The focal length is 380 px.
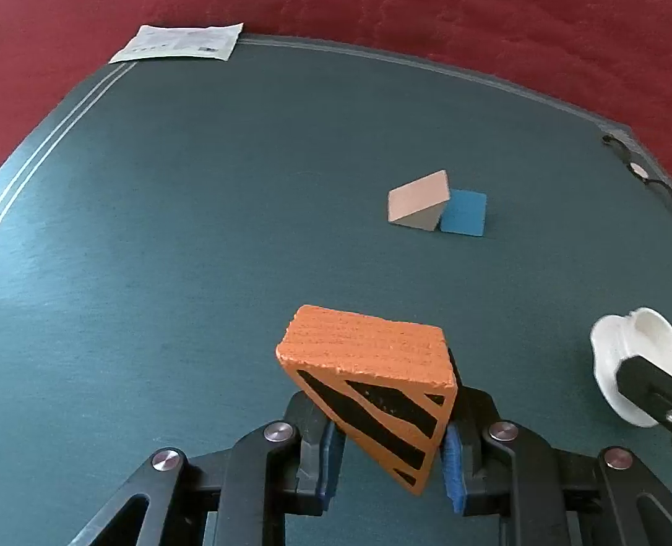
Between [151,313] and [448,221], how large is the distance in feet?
0.57

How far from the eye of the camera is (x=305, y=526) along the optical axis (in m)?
0.12

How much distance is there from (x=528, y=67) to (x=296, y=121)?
0.38 metres

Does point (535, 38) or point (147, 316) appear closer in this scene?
point (147, 316)

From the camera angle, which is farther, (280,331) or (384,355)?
(280,331)

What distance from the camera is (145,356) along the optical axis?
150 millimetres

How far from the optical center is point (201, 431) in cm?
13.5

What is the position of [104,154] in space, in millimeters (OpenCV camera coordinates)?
(-171, -81, 231)

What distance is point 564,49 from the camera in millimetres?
403

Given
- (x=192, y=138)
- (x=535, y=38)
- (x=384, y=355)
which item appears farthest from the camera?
(x=535, y=38)

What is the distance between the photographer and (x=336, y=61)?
37.9 centimetres

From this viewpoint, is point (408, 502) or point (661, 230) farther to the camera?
point (661, 230)

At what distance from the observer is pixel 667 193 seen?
35.1cm

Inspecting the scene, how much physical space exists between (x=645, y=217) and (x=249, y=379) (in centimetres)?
39.1

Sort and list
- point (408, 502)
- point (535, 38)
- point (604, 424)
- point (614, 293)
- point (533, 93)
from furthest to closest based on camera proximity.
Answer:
point (533, 93)
point (535, 38)
point (614, 293)
point (604, 424)
point (408, 502)

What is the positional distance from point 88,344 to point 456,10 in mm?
509

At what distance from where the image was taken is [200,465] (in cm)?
7.5

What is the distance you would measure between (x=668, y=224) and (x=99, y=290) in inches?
19.79

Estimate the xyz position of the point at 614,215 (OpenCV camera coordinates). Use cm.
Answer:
(25.4, -5.3, 28.2)

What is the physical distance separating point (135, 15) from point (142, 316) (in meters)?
0.46

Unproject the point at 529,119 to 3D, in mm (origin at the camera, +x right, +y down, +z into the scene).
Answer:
(219, -179, 376)

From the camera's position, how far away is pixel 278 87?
319mm

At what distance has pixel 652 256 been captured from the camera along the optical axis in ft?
0.83
